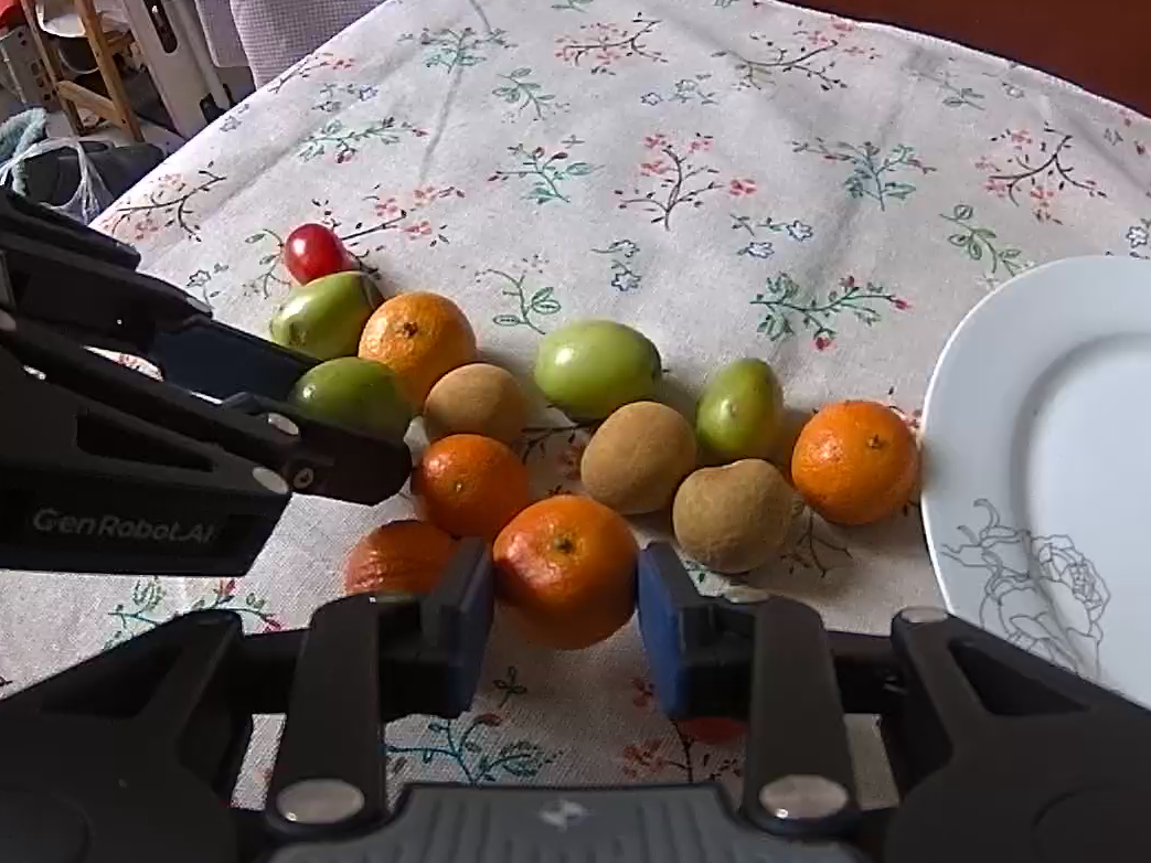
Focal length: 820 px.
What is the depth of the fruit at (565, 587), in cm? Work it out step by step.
Real size ≈ 2.8 cm
Endpoints: (565, 496), (565, 649)
Apparent size = 649 - 496 = 153 px
Distance from the camera = focal length × real size / apparent size = 820 × 2.8 / 153 = 15.0 cm
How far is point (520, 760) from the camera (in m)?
0.172
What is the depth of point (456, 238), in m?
0.290
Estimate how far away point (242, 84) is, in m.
0.865
